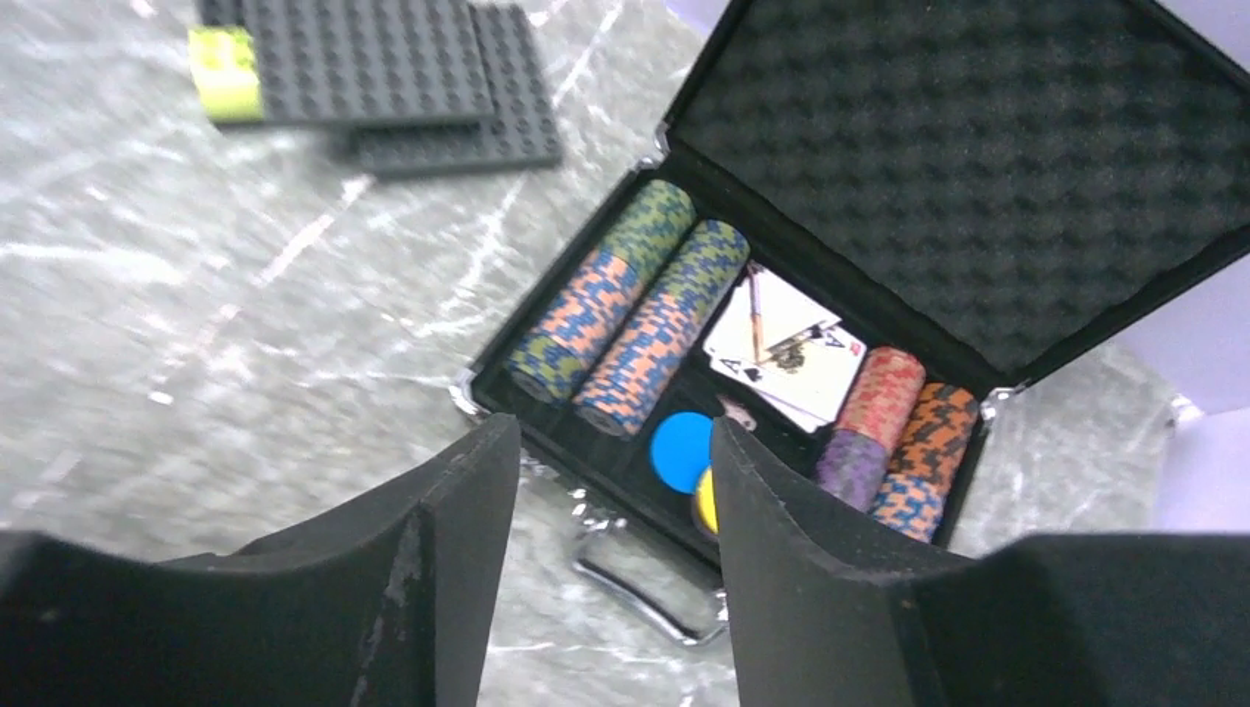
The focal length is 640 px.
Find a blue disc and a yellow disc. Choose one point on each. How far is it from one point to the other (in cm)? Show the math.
Blue disc: pixel (683, 433), depth ~ 39.4 cm
Yellow disc: pixel (223, 59), depth ~ 37.3 cm
Offset in the image plane ~ 35.2 cm
Depth offset = 39.4 - 37.3 = 2.1 cm
Distance = sqrt(offset in the image plane**2 + depth offset**2) = sqrt(35.2**2 + 2.1**2) = 35.3 cm
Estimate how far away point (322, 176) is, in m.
0.40
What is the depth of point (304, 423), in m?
0.35
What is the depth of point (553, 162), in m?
0.44
